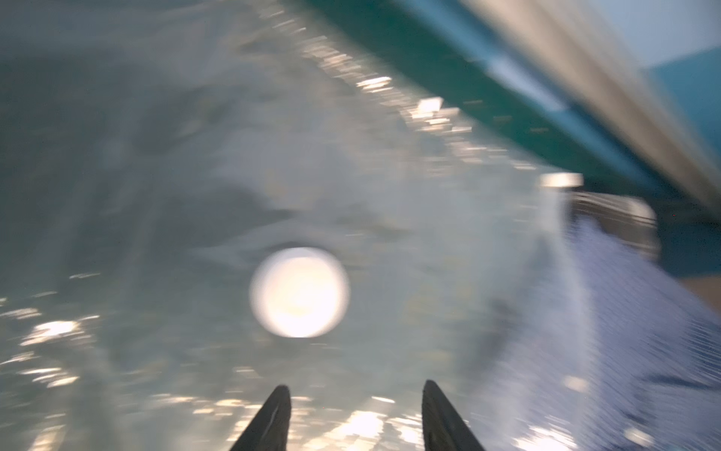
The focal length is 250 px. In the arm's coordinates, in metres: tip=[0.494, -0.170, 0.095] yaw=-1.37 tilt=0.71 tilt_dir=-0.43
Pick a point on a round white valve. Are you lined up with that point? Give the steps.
Round white valve: at (299, 292)
Spot straight below the gripper: (307, 323)
Error right in the picture ≈ -0.004 m
Error up in the picture ≈ 0.018 m
Picture right, in the arm's axes = (cos(yaw), sin(yaw)) = (cos(-1.37), sin(-1.37)) = (0.199, -0.980)
Picture up, in the arm's axes = (-sin(yaw), cos(yaw)) = (0.980, 0.199)
Move = error right × picture right + error up × picture up = -0.004 × (0.199, -0.980) + 0.018 × (0.980, 0.199) = (0.017, 0.008) m
New position = tip + move = (0.494, -0.170) + (0.017, 0.008) = (0.511, -0.162) m
Length of the move = √(0.017² + 0.008²) = 0.019 m
Lined up (within 0.02 m)? 0.019 < 0.02, so yes
